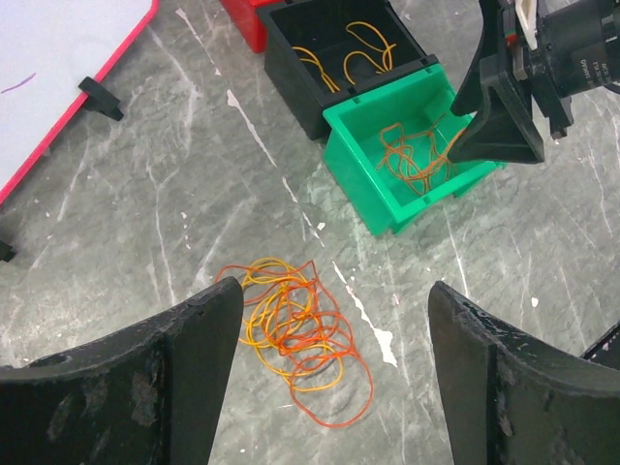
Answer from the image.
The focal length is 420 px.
**How far to the left or right of where the gripper is pointing is the adjoining green bin at [411, 102]?**
right 6.6 centimetres

**Give me the fingertip distance to the black bin at [305, 23].**
approx. 36.5 centimetres

**How far in front of the end effector tip, along its axis, is the adjoining green bin at [411, 102]?**
approx. 30.7 centimetres

